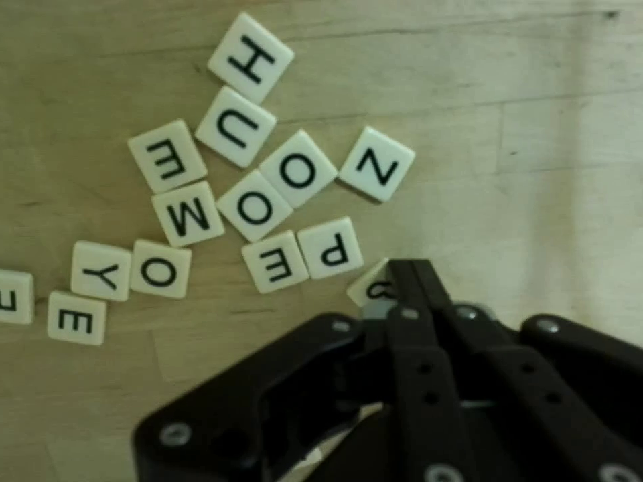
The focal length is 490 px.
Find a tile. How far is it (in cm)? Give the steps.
Pixel: (235, 128)
Opposite edges: (208, 110), (262, 144)
Size in pixels = √((262 − 208)² + (144 − 110)²) = 64 px
Physical size ≈ 1.9 cm
Depth = focal length × physical size ÷ size in pixels = 490 × 1.9 ÷ 64 = 14.5 cm
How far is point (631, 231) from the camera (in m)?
0.173
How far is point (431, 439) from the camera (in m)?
0.076
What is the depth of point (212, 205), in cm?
15.9
